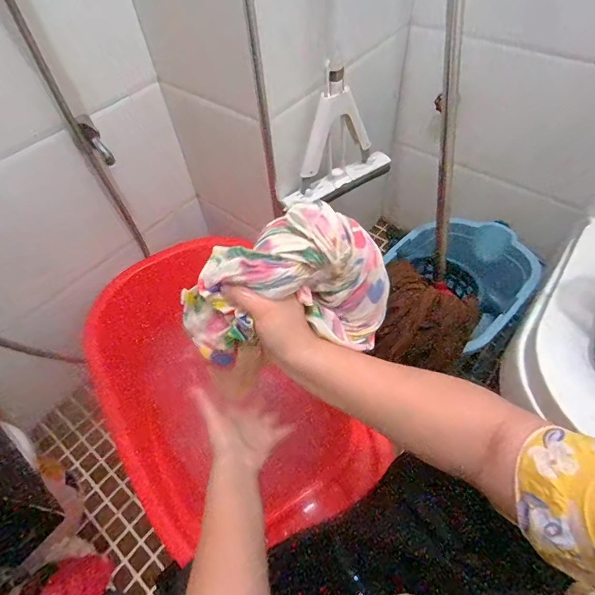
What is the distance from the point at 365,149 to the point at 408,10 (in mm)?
342

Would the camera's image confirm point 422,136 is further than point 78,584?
Yes

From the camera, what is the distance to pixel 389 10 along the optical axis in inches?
33.67

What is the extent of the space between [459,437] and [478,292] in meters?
0.508

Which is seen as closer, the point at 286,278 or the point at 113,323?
the point at 286,278

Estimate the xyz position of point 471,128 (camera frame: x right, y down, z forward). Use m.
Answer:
(0.457, -0.445, 1.010)

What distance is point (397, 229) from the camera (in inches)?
51.57

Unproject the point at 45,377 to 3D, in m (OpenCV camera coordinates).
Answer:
(-0.675, 0.214, 1.030)

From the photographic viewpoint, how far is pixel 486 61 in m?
0.872

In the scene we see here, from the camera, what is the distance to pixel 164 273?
934 millimetres

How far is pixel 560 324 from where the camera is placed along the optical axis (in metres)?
0.602

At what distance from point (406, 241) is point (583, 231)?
33.3 centimetres

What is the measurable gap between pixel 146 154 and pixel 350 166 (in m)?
0.475

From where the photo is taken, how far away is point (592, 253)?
0.689 metres

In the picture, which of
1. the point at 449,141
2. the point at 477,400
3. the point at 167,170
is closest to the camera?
the point at 477,400

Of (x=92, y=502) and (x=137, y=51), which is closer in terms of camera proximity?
(x=137, y=51)

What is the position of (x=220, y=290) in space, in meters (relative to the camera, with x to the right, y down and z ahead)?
(-0.079, -0.007, 0.393)

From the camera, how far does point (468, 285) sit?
0.804 meters

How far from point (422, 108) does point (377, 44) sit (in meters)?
0.191

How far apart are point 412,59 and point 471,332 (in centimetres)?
67.4

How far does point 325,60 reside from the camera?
0.653 m

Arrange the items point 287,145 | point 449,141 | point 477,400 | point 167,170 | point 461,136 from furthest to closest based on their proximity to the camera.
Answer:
point 461,136 > point 167,170 > point 287,145 > point 449,141 > point 477,400

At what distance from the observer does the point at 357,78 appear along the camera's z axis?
1.005 m
